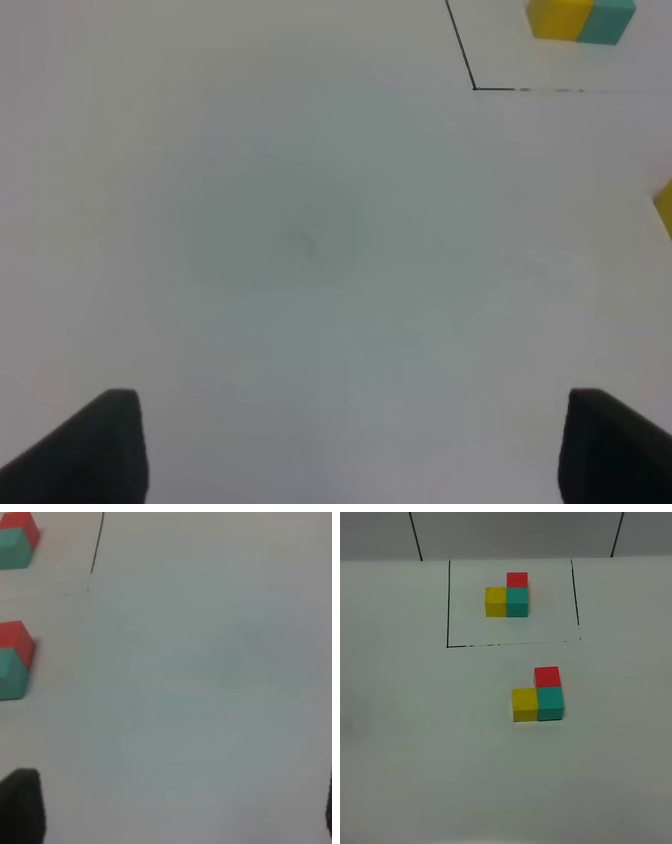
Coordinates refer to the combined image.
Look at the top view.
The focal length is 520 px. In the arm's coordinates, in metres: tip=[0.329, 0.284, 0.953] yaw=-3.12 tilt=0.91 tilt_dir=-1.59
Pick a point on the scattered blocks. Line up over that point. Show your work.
Scattered blocks: pixel (664, 206)
Going straight down, the gripper lands at: (318, 489)
Offset right in the image ≈ 0.276 m
Offset up in the image ≈ 0.207 m
Image right, in the arm's axes = (cos(yaw), sin(yaw)) = (cos(-3.12), sin(-3.12)) = (-1.000, -0.022)
Image up, in the arm's axes = (-sin(yaw), cos(yaw)) = (0.022, -1.000)
Move = offset right × image right + offset up × image up = 0.276 × (-1.000, -0.022) + 0.207 × (0.022, -1.000) = (-0.271, -0.213) m
Goal = tip + move = (0.329, 0.284) + (-0.271, -0.213) = (0.058, 0.071) m
Distance to move = √((-0.271)² + (-0.213)²) = 0.345 m
Lined up to begin with (within 0.02 m)? 0.345 ≥ 0.02, so no
